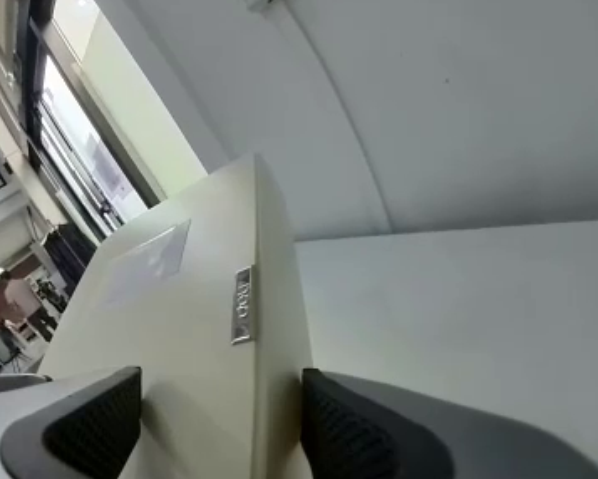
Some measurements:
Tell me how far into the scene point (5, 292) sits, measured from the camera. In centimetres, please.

204.4 cm

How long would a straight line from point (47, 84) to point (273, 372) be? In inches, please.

96.9 in

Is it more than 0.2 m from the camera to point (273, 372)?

No

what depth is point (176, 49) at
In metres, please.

0.446 m

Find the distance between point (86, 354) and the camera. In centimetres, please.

10.3 cm

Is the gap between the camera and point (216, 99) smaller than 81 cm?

Yes

